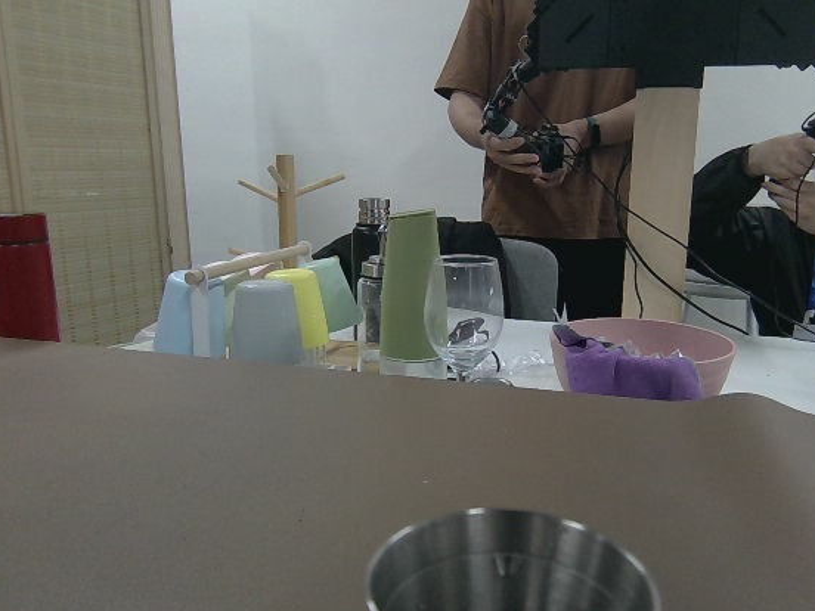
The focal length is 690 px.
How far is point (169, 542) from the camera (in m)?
0.334
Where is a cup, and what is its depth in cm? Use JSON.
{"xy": [479, 588], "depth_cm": 13.5}
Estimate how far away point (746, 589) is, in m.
0.303
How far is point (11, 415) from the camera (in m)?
0.489
